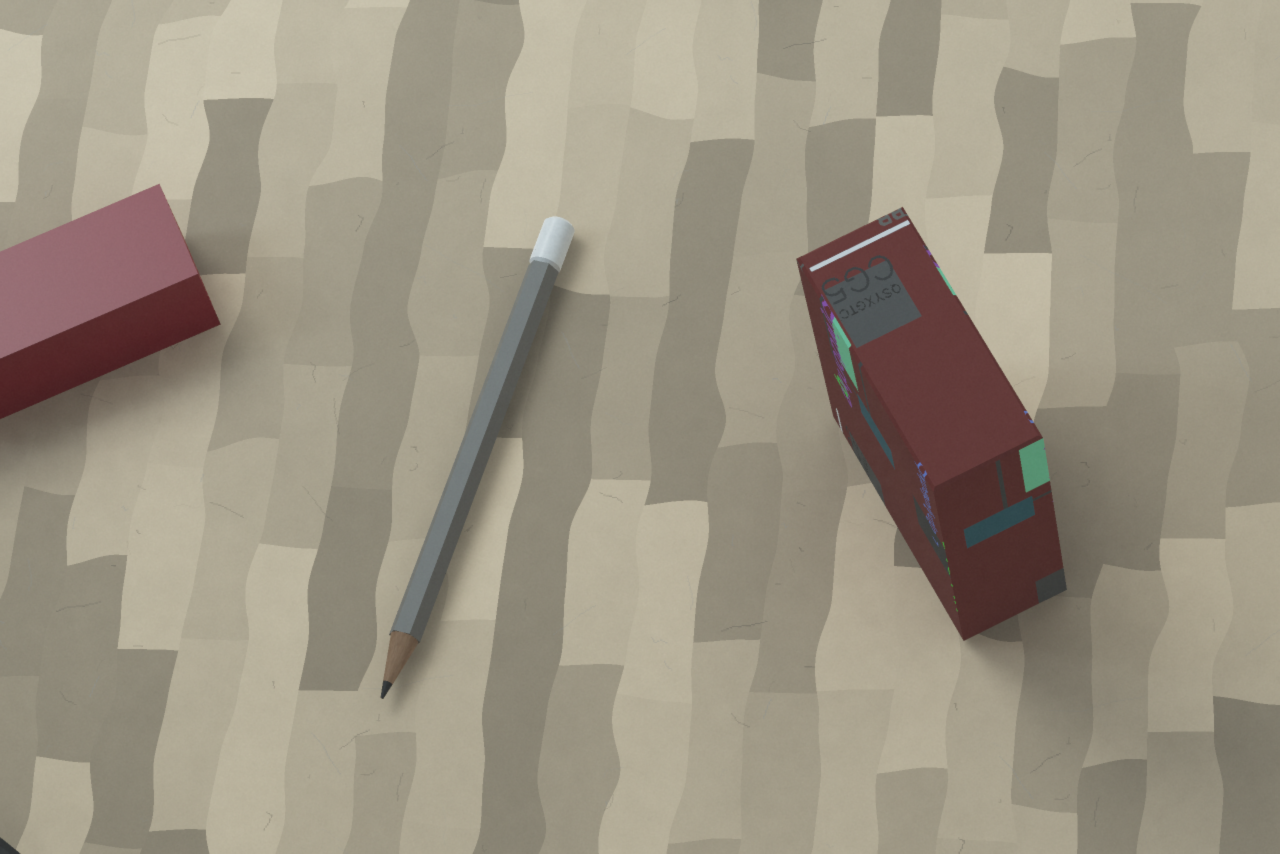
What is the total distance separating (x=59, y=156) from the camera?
4.139 ft

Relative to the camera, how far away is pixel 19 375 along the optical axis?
1.212m

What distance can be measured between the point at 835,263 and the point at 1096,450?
0.323ft

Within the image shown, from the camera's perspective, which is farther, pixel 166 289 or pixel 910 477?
pixel 166 289

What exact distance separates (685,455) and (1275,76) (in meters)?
0.183

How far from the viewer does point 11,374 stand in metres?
1.210

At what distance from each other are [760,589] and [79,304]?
192mm

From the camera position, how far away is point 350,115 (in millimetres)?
1254

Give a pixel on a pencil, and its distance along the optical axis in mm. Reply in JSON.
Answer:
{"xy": [477, 445], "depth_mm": 1191}

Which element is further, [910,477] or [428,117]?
[428,117]

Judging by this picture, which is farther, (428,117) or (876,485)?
(428,117)

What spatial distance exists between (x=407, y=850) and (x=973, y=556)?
6.18 inches

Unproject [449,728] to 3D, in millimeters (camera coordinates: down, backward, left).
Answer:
(74, -1162, 47)

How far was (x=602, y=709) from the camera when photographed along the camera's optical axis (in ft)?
3.801

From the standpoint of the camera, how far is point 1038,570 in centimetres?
113.9

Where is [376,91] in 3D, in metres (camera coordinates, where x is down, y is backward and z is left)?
(-0.089, -1.256, 0.070)

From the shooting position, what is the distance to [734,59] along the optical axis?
1244 millimetres

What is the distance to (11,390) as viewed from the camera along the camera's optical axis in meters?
1.216
